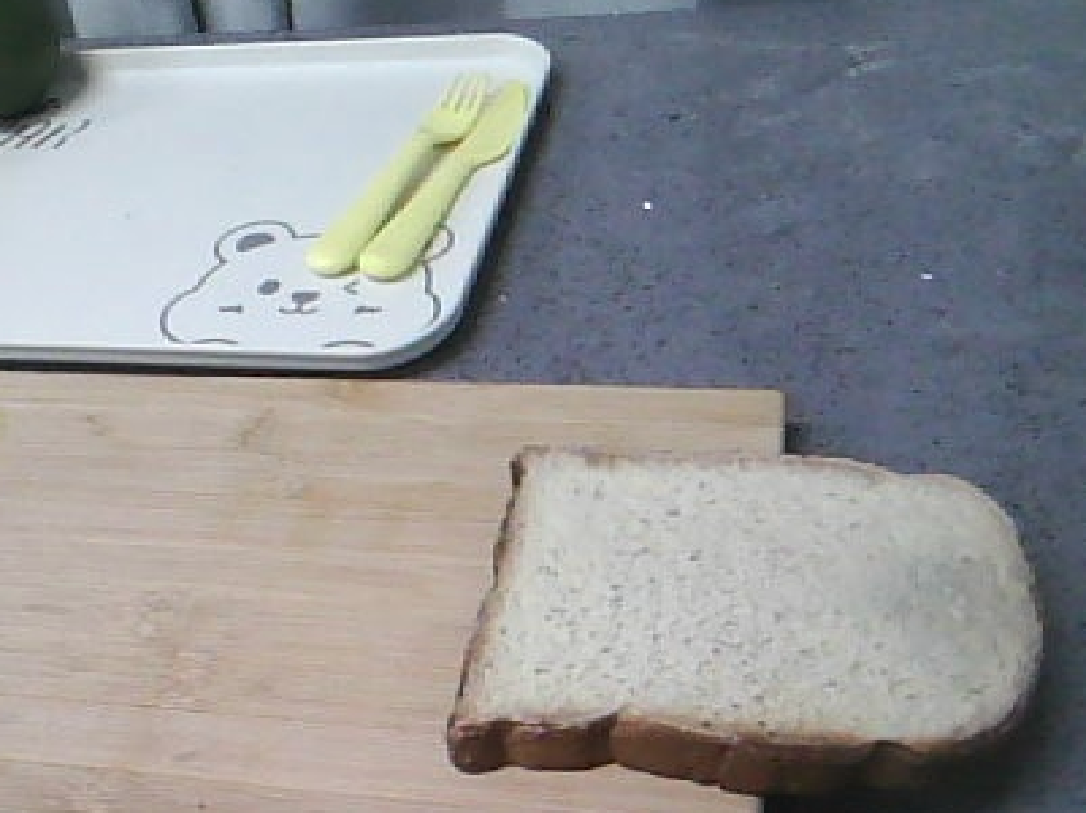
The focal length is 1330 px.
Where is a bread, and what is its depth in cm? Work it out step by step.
Pixel: (784, 624)
Edge pixels: (484, 602), (1038, 644)
Size in the image = sqrt((1038 - 484)^2 + (644 - 602)^2) = 556 px
True size ≈ 13.4 cm
Depth = focal length * true size / size in the image = 1330 * 13.4 / 556 = 32.1 cm
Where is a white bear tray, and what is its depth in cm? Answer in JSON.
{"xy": [123, 226], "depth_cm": 59.9}
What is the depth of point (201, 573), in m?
0.41
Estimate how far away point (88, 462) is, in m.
0.45
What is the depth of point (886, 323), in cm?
47.1
